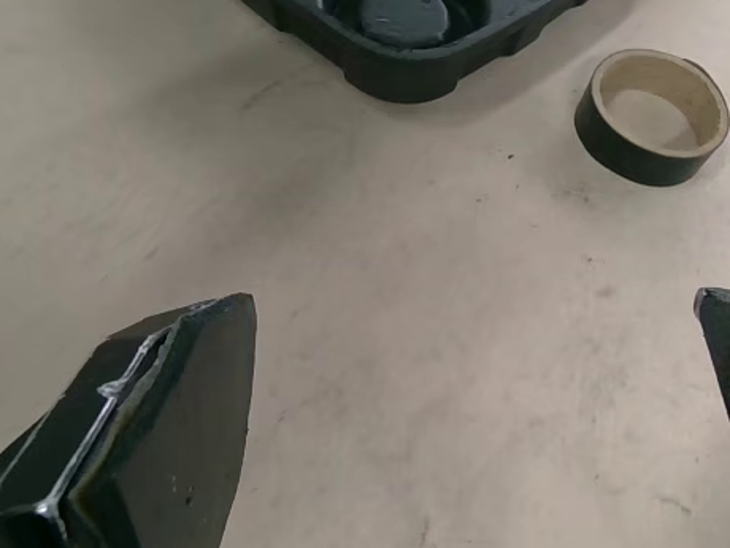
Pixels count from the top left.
(1) Does the tape roll lie within pixel columns width / 2 to width?
Solution: Yes
(2) Which side edge of the image is the tape roll not close to, left or right?
Solution: Left
